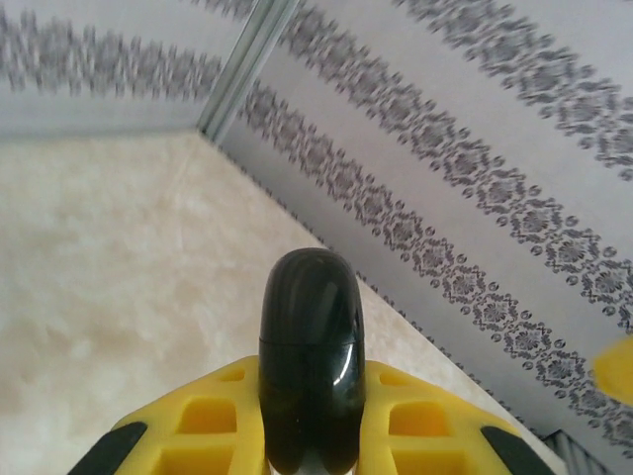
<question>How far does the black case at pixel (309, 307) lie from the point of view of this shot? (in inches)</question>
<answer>Its depth is about 3 in.</answer>
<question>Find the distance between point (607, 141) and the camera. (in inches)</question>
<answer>Looks like 18 in.</answer>
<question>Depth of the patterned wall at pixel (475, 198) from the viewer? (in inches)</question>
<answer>About 21 in.</answer>
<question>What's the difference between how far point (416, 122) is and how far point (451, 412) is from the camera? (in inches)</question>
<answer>19 in, approximately.</answer>
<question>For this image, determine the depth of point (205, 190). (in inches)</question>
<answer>The depth is 20 in.</answer>
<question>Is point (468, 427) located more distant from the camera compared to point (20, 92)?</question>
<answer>No.</answer>
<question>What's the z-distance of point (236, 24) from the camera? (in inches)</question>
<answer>Depth: 22 in.</answer>
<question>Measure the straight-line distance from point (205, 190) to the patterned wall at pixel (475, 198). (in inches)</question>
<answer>About 14 in, straight-line.</answer>
